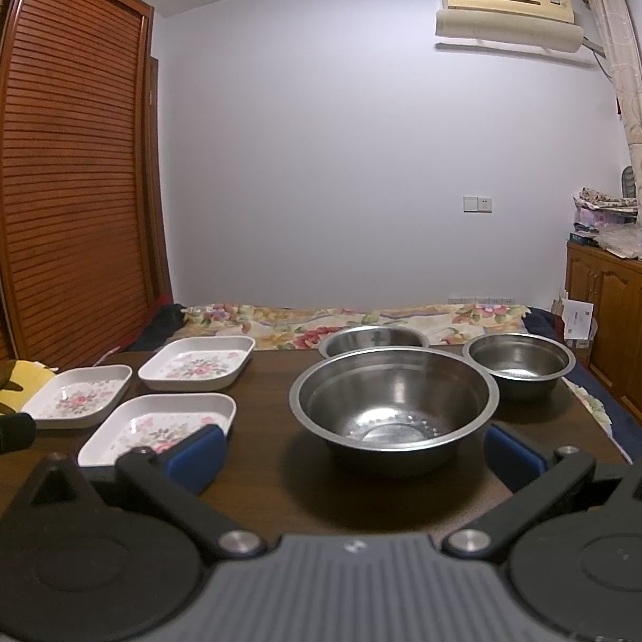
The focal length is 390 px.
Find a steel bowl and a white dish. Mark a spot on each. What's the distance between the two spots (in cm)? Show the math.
Steel bowl: pixel (394, 411), depth ≈ 38.0 cm
White dish: pixel (159, 421), depth ≈ 37.4 cm
Gap in the image plane ≈ 24.9 cm
Depth gap = 38.0 − 37.4 = 0.6 cm
Straight-line distance = √(gap in the image plane² + depth gap²) = √(24.9² + 0.6²) = 24.9 cm
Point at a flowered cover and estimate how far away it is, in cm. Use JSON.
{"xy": [274, 328], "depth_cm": 146.3}
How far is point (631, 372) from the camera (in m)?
1.43
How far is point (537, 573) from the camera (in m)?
0.04
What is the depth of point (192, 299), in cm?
241.3
